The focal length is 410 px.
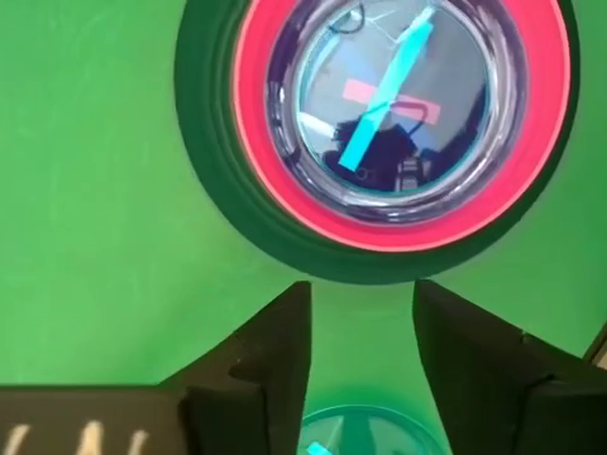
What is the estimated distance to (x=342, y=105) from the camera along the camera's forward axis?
260mm

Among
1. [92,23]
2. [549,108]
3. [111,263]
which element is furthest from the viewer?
[111,263]

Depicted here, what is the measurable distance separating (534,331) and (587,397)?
1.040ft

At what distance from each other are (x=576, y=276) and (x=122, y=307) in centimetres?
35.3

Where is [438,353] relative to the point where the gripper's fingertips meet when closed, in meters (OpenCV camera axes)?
(0.014, 0.007, -0.023)

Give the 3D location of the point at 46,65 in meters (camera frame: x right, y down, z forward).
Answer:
(-0.179, -0.113, 0.292)

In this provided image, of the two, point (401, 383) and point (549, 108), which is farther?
point (401, 383)

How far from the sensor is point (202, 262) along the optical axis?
1.035 feet

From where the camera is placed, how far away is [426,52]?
25.1cm

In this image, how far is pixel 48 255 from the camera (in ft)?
1.049

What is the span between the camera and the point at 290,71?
25.6 centimetres

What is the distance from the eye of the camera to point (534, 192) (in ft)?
0.916

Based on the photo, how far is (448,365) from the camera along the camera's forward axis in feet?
0.265

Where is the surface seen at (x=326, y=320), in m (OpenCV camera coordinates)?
(0.019, 0.073, 0.320)

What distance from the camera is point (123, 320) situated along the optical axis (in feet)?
1.074

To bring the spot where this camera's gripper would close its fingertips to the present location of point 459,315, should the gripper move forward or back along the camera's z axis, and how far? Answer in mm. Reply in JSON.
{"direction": "back", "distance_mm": 28}

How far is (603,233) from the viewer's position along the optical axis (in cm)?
29.7

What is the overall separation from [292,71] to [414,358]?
233 mm

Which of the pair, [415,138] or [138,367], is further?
[138,367]

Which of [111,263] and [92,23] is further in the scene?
[111,263]

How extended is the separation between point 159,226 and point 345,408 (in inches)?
8.19

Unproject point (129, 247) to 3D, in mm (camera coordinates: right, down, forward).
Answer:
(-131, 15, 316)

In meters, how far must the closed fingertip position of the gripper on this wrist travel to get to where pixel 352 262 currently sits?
0.181

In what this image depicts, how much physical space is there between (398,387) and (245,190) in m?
0.201

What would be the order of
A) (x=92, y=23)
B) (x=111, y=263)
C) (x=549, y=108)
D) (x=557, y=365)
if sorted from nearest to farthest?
1. (x=557, y=365)
2. (x=549, y=108)
3. (x=92, y=23)
4. (x=111, y=263)

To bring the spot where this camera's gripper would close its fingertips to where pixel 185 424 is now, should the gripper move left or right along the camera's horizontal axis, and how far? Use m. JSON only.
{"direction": "left", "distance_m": 0.026}
